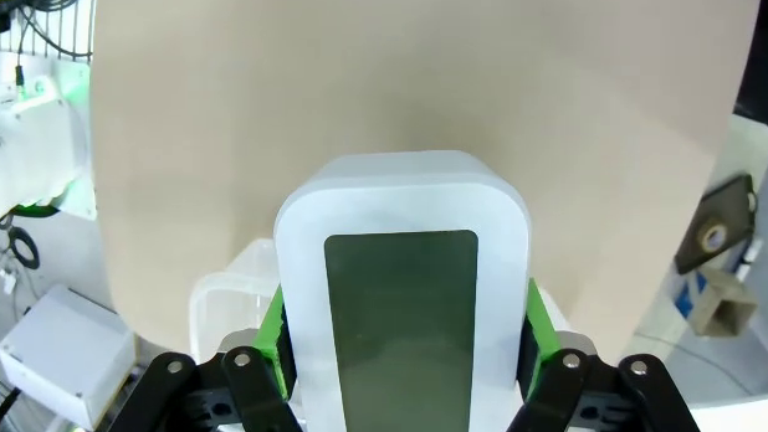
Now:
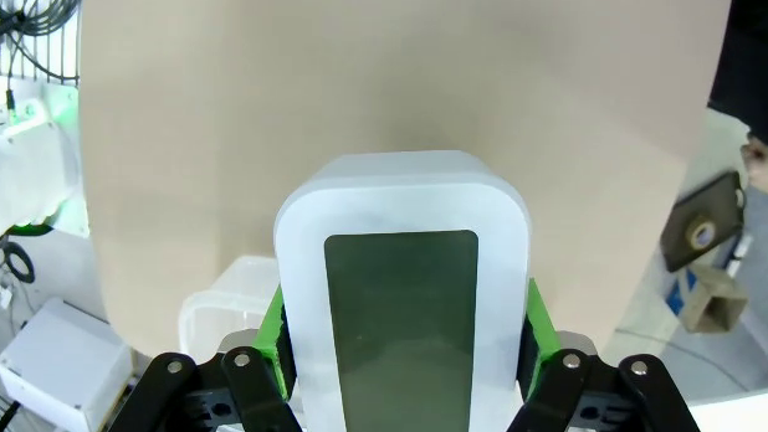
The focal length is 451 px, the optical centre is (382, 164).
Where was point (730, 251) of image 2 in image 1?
[740, 255]
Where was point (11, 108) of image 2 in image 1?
[20, 85]
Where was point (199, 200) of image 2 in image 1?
[214, 179]
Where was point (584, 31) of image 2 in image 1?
[619, 14]
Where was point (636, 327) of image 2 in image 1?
[646, 328]
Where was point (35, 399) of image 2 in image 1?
[36, 386]
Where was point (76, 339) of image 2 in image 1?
[79, 326]
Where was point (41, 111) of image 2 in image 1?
[51, 88]
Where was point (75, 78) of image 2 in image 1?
[87, 55]
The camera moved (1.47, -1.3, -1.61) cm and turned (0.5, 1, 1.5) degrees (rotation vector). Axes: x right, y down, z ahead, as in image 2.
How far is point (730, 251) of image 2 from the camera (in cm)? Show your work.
In image 1: (740, 255)
Lens distortion: too large to triangulate
Depth ≈ 140.8 cm
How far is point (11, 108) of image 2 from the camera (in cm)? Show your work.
In image 1: (20, 85)
Lens distortion: too large to triangulate
Depth ≈ 47.3 cm
